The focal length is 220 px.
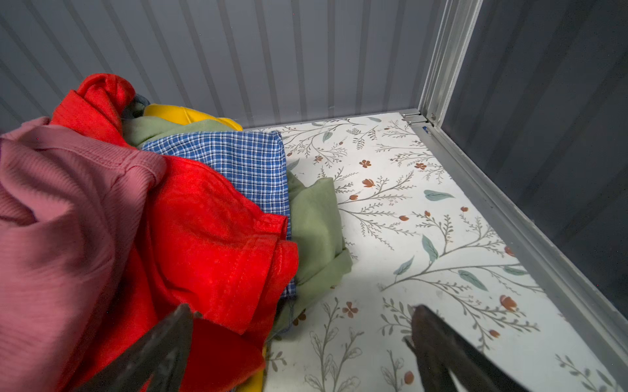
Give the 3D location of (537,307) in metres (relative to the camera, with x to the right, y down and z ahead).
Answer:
(0.189, 0.088, 0.177)

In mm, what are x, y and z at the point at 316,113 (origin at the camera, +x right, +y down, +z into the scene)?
(26, -152, 460)

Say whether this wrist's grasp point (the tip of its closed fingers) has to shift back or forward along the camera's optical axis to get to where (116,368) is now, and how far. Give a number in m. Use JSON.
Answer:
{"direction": "back", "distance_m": 0.033}

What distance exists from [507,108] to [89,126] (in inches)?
18.49

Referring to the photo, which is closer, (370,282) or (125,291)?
(125,291)

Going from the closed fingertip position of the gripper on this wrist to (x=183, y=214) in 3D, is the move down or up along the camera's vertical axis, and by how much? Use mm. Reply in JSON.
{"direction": "up", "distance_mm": 37}

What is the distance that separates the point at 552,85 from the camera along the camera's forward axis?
0.241m

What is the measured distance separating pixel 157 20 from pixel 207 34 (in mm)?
74

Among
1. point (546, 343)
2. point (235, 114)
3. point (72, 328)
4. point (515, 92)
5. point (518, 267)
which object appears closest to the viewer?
point (72, 328)

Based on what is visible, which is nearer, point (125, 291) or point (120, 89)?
point (125, 291)

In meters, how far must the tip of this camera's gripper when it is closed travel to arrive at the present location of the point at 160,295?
0.078

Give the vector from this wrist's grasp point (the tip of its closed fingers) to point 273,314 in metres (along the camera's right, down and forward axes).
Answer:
(-0.019, 0.028, 0.056)

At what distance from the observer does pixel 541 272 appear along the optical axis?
21.6 centimetres

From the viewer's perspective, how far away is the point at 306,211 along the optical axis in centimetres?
19.4

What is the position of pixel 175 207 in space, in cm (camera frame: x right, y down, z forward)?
(-8.2, 1.0, 14.0)

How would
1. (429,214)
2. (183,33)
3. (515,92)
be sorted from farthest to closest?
1. (183,33)
2. (515,92)
3. (429,214)

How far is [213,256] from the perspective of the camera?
0.417 feet

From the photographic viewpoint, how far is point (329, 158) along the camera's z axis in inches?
13.32

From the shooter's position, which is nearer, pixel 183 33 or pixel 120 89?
pixel 120 89

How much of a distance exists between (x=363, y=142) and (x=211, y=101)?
0.303 m

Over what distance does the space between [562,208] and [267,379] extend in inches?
13.58

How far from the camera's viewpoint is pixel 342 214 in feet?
0.855

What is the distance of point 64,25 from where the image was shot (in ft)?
1.132

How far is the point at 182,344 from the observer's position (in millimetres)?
85

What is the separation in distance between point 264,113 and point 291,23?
0.510 feet

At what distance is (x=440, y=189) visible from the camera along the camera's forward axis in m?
0.273

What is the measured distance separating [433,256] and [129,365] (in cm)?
23.3
